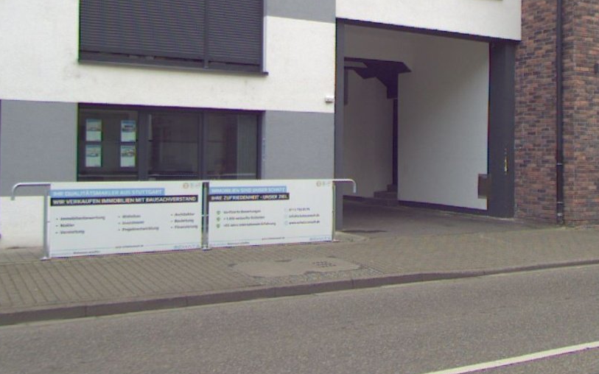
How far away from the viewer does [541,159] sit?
13.9m

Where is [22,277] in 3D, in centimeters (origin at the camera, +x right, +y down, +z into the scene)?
(-317, 99, 852)

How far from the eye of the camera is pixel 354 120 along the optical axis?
19.2 metres

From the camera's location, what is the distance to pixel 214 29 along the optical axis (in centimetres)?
1137

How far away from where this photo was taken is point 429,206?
16.5 metres

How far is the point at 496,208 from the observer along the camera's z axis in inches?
579

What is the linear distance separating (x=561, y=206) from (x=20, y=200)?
9.38 metres

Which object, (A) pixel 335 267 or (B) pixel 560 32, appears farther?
(B) pixel 560 32

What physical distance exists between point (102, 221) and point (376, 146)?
1035 centimetres

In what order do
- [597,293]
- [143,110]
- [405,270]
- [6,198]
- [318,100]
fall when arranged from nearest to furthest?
[597,293]
[405,270]
[6,198]
[143,110]
[318,100]

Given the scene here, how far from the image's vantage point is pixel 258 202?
1050 centimetres

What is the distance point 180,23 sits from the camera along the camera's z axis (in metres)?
11.1

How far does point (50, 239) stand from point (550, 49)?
9.62 metres

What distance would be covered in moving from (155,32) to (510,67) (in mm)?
7386

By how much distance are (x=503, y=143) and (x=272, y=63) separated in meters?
5.46

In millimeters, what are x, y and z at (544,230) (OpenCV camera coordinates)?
(4464, 741, 13086)

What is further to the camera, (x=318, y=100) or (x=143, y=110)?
(x=318, y=100)

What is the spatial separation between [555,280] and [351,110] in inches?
429

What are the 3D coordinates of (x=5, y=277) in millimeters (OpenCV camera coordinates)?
(-3332, 985, 8471)

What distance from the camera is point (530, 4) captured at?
1404 cm

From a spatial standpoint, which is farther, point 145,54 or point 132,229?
point 145,54

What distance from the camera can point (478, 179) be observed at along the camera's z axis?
15.2m

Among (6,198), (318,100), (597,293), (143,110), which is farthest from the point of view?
(318,100)
